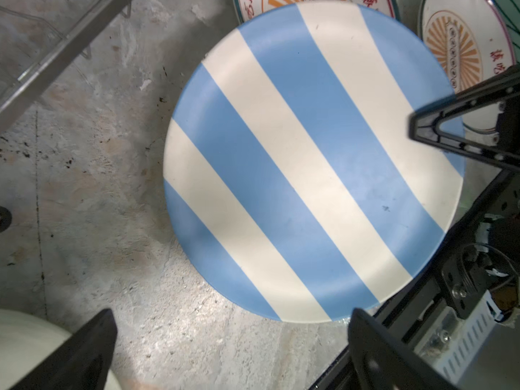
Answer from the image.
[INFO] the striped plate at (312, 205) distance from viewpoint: 0.171 meters.
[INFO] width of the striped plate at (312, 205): 0.181 meters.
